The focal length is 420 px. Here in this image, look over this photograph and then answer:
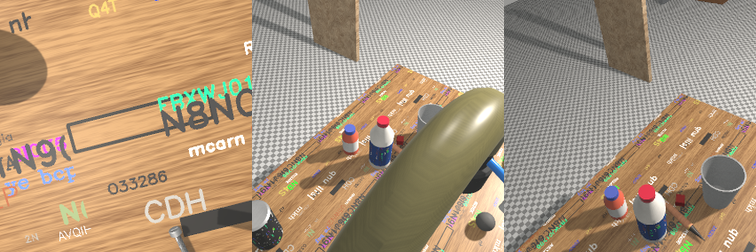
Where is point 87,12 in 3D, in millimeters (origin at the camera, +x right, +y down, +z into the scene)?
(-22, -66, 240)

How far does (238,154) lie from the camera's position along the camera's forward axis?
0.262 metres

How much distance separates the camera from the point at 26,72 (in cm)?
24.5

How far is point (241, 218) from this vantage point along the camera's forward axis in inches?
10.65

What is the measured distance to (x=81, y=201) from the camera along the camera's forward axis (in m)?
0.263

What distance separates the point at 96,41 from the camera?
24.4 centimetres

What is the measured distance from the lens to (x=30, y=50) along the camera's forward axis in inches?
9.56

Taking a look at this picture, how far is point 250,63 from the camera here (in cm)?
25.1

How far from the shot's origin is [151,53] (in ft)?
0.809

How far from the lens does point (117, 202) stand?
0.867 feet

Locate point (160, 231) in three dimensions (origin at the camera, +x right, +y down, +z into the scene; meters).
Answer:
(0.022, 0.067, 0.270)

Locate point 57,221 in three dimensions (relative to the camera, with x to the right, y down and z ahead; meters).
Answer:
(-0.044, 0.061, 0.265)
